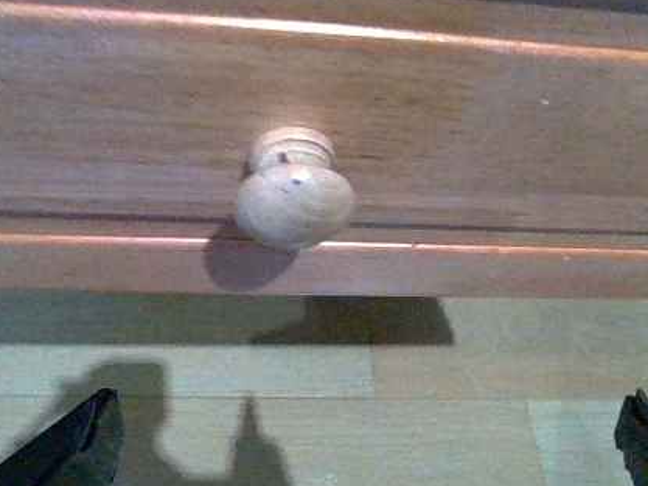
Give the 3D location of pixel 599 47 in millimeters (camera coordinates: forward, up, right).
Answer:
(125, 38, 54)

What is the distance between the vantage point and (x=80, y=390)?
0.398 metres

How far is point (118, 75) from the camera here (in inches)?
4.69

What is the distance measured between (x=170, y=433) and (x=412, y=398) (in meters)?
0.165

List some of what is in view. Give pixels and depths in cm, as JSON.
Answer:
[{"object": "open drawer", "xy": [515, 92], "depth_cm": 13.1}]

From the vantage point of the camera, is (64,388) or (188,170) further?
(64,388)

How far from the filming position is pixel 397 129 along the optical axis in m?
0.137

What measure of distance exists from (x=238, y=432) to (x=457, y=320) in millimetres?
187

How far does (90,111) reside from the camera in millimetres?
126

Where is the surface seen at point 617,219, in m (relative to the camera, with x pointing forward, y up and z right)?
(0.176, 0.006, 0.082)

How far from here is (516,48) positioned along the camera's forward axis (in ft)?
0.401

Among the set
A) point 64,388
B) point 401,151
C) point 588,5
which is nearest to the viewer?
point 588,5

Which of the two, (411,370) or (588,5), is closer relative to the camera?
(588,5)

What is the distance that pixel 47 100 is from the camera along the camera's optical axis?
0.123 meters

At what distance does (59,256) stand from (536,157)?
12.7cm

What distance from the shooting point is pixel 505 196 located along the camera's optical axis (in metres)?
0.162

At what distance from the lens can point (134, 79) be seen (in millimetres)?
120
